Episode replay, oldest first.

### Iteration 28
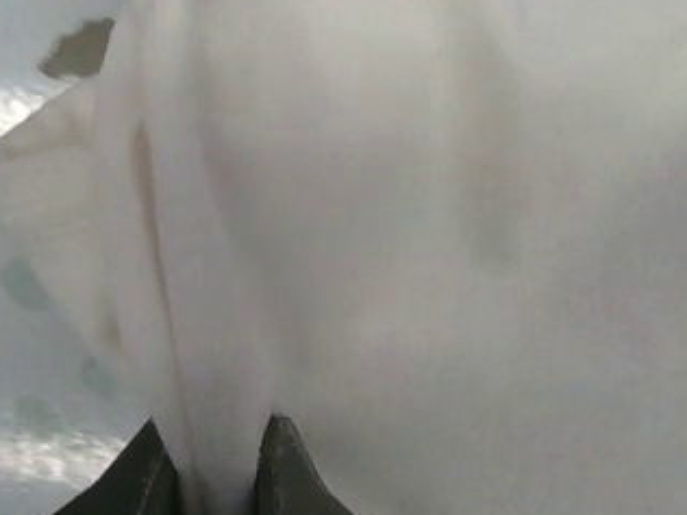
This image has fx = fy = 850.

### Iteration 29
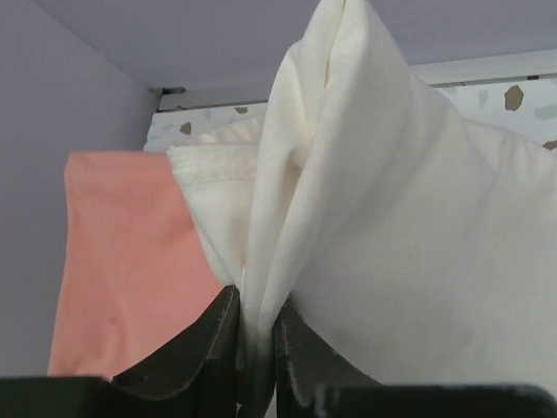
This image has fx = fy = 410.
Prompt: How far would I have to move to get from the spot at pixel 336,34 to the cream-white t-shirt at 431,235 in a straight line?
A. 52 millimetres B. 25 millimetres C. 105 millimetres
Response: C. 105 millimetres

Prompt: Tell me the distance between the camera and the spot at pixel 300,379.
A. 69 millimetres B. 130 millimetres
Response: A. 69 millimetres

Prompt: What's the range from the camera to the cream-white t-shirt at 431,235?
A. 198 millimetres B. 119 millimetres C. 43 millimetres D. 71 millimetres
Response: A. 198 millimetres

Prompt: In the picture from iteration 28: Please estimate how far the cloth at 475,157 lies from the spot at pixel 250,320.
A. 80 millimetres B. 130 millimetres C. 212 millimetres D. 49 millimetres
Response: D. 49 millimetres

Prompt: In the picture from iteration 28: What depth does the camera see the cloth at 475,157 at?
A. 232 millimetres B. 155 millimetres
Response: B. 155 millimetres

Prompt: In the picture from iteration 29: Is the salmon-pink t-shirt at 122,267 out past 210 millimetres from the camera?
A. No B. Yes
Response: B. Yes

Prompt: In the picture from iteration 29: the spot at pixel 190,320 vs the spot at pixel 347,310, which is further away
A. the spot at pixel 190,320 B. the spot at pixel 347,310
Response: A. the spot at pixel 190,320

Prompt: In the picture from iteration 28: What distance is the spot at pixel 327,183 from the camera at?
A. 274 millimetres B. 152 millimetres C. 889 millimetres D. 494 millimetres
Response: B. 152 millimetres

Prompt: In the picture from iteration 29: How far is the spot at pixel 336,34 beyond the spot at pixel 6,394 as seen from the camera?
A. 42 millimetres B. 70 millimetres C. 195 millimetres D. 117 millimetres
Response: D. 117 millimetres

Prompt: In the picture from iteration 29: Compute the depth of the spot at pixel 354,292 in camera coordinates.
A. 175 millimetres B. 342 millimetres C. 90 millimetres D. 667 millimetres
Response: A. 175 millimetres

